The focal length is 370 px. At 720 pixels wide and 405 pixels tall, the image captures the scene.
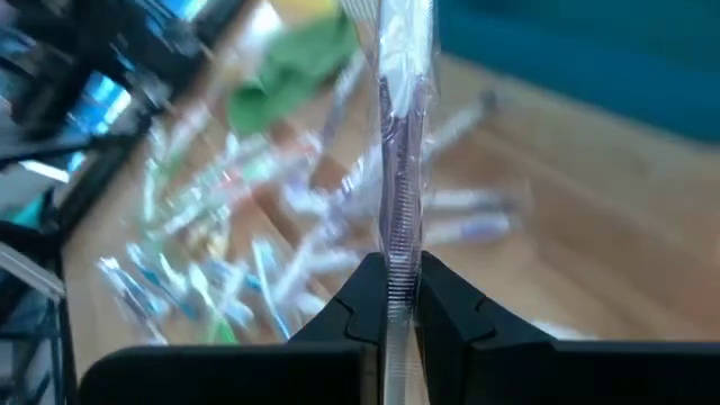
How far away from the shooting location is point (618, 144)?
0.224 m

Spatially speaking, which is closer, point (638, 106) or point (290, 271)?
point (638, 106)

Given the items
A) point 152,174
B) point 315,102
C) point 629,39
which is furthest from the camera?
point 152,174

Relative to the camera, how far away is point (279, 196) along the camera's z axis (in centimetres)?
36.4

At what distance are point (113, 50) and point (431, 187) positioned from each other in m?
0.530

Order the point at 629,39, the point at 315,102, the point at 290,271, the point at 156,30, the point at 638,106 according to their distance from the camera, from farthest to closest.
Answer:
the point at 156,30 → the point at 315,102 → the point at 290,271 → the point at 629,39 → the point at 638,106

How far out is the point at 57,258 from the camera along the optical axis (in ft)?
1.924

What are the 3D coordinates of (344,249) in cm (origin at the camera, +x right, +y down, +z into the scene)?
(-1.8, 3.8, 30.0)

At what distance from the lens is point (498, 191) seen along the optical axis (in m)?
0.252

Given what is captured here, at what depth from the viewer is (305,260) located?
31.5cm

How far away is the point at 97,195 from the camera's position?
0.594m

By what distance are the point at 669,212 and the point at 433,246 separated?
0.137 metres

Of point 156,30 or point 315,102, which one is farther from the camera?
point 156,30

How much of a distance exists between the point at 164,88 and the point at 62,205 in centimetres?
27.5

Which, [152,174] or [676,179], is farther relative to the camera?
[152,174]

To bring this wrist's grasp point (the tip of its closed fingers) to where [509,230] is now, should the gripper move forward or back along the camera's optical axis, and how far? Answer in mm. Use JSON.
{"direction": "forward", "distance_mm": 129}

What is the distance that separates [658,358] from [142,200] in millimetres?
588

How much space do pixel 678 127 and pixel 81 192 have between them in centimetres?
76.0

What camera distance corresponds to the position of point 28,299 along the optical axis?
62.0cm

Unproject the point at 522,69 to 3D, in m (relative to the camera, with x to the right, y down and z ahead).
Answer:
(0.107, -0.092, 0.249)

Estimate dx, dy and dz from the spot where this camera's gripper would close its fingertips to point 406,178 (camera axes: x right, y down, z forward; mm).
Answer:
(0, -25, -13)

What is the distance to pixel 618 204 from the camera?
21.2 cm

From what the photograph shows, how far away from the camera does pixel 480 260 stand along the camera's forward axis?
9.48 inches

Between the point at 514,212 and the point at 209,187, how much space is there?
336mm

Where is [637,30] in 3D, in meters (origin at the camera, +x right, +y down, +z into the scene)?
(0.181, -0.115, 0.243)

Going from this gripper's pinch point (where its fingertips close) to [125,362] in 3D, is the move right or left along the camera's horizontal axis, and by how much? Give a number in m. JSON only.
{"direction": "left", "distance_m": 0.034}

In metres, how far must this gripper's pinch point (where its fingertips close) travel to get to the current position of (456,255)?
0.151
